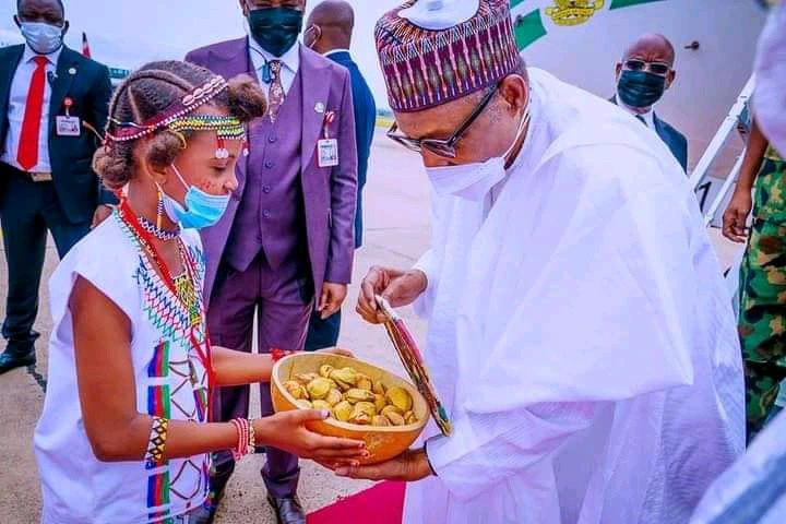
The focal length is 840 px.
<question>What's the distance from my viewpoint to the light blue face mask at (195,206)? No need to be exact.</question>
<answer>1.18 meters.</answer>
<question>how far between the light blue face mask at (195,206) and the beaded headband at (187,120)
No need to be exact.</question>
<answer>0.12 meters.</answer>
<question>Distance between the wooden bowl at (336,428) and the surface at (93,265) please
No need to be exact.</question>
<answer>0.37 meters.</answer>
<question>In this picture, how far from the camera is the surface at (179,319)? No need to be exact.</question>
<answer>1.18 meters.</answer>
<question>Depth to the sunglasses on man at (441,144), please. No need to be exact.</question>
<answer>1.13 meters.</answer>
